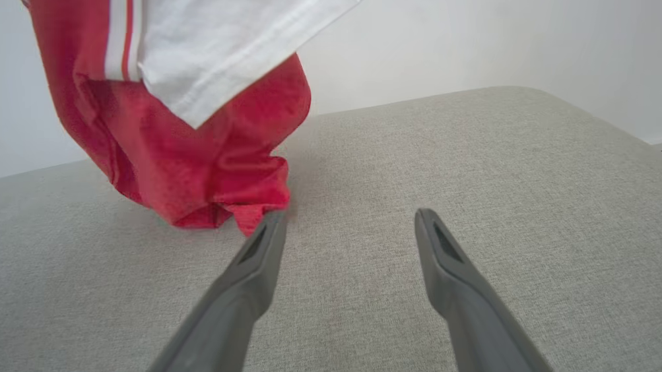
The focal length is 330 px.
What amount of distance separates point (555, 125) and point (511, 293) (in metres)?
0.256

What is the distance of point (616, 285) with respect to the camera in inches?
7.15

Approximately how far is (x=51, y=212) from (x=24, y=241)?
4.6cm

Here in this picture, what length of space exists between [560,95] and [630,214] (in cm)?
58.4

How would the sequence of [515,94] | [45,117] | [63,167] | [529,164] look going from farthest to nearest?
[45,117] > [63,167] > [515,94] > [529,164]

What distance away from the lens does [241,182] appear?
24.8cm

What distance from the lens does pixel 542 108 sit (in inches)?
15.56

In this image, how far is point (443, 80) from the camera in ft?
2.135

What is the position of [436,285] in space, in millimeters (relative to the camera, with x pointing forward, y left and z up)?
(84, -28, -26)

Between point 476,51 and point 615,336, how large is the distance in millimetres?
598

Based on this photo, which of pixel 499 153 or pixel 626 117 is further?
pixel 626 117

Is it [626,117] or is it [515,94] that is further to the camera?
[626,117]

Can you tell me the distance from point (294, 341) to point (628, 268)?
0.219 metres

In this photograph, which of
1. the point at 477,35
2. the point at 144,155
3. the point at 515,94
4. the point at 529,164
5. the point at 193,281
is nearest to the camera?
the point at 144,155

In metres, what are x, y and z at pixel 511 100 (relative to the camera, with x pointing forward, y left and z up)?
(0.429, -0.252, 0.120)

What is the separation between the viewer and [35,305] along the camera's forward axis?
0.255 meters

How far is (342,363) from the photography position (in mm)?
182

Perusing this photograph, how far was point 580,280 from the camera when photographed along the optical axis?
18.9 cm

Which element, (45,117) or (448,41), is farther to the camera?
(45,117)

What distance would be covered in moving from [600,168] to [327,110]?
500 mm

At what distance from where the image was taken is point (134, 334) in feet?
0.721

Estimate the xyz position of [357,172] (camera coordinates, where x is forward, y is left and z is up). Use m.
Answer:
(0.316, -0.026, 0.013)

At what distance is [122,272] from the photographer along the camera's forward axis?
0.263 meters
